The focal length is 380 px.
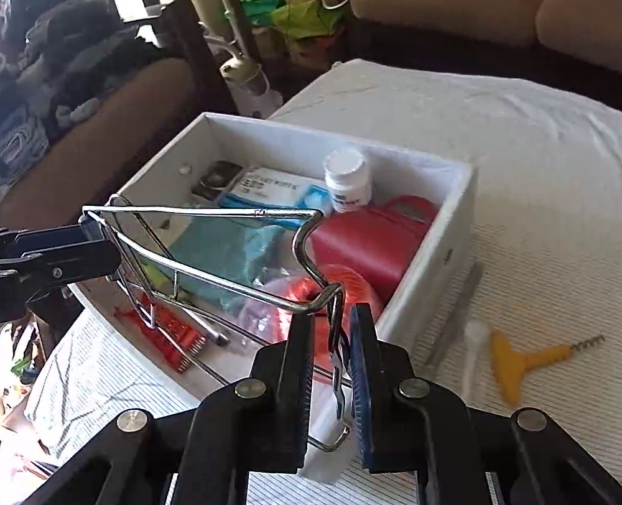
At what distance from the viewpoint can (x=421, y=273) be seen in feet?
0.945

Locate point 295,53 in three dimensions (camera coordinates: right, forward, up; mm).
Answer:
(-75, 1547, 882)

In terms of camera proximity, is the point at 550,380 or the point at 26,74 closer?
the point at 550,380

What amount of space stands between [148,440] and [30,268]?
0.120m

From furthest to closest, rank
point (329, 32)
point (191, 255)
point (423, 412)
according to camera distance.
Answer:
point (329, 32) → point (191, 255) → point (423, 412)

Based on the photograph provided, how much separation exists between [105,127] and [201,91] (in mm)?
316

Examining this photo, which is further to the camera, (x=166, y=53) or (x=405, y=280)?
(x=166, y=53)

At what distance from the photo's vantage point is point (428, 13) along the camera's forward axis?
3.099 feet

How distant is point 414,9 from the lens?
3.163 feet

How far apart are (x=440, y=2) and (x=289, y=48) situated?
2.712 feet

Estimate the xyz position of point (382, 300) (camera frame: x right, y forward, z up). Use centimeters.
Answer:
(6.5, 34.7, -4.4)

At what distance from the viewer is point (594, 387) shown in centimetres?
28.0

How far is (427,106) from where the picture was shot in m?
0.579

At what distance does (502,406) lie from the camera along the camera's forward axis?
0.993 feet

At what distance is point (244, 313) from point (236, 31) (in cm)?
130.3

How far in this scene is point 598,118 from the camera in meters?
0.460

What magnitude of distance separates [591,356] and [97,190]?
104.5 cm

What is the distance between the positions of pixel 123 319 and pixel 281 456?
0.457m

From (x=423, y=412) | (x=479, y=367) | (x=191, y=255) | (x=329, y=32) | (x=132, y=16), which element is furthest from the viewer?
(x=329, y=32)

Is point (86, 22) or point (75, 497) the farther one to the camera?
point (86, 22)

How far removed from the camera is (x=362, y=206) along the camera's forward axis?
42.8 centimetres

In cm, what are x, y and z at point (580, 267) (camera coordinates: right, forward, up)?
(29.9, 35.4, -2.4)

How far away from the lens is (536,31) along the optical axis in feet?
2.565
